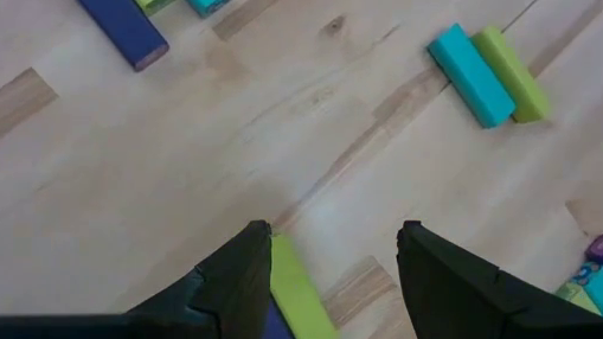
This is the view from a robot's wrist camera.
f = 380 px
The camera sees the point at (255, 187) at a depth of 0.24 m.
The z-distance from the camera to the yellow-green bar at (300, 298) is 0.23 m.
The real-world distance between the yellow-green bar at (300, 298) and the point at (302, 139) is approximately 0.10 m.
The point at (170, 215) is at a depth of 0.23 m.
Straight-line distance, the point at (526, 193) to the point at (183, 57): 0.26 m.
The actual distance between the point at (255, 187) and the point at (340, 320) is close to 0.10 m.
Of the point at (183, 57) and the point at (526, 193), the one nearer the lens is the point at (183, 57).
